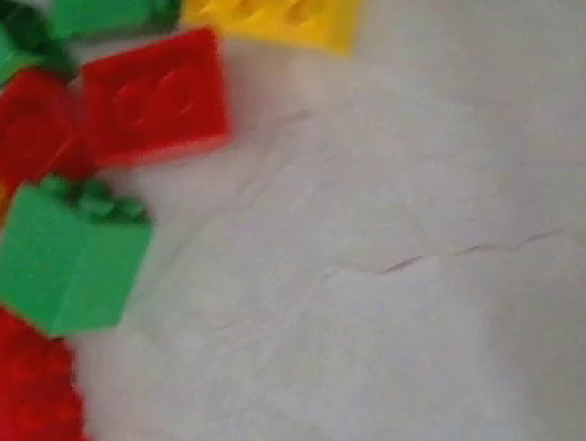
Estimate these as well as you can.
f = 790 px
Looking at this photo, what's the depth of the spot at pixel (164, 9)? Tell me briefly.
It's roughly 248 mm from the lens.
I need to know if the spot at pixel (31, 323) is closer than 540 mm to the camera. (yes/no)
Yes
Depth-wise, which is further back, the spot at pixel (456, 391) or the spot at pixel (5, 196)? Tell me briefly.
The spot at pixel (5, 196) is the farther one.
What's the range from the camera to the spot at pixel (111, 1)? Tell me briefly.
It's roughly 251 mm from the lens.
